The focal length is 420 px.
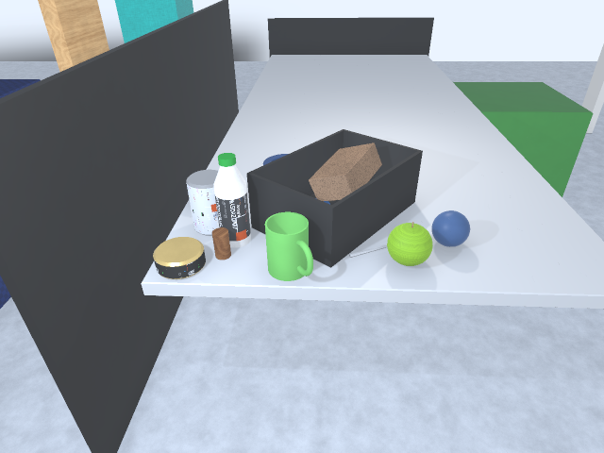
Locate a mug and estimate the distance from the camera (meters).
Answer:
(288,246), 0.668 meters

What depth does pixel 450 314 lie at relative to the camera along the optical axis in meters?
1.474

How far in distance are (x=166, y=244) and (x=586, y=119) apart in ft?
6.151

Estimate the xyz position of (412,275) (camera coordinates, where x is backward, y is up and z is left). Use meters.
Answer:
(-0.716, -0.082, -0.188)

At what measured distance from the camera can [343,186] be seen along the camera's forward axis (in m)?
0.790

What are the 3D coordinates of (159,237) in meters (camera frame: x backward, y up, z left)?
(-1.324, -0.034, 0.448)

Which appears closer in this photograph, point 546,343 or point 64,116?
point 64,116

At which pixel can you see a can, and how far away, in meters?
[203, 201], 0.778 meters

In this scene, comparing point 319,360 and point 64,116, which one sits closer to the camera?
point 64,116

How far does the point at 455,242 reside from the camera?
75.0cm

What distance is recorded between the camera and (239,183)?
0.730m

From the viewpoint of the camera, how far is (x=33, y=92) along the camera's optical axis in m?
0.744

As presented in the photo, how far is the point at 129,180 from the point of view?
44.01 inches

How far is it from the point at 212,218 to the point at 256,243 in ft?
0.309

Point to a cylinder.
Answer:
(221, 243)

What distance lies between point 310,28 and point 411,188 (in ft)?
5.370

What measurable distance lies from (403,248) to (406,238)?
18 millimetres

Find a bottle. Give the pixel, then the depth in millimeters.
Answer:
(232, 201), 735 millimeters

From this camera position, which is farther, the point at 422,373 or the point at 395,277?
the point at 422,373

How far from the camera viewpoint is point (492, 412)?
3.804 ft

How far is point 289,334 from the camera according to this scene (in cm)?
140.6
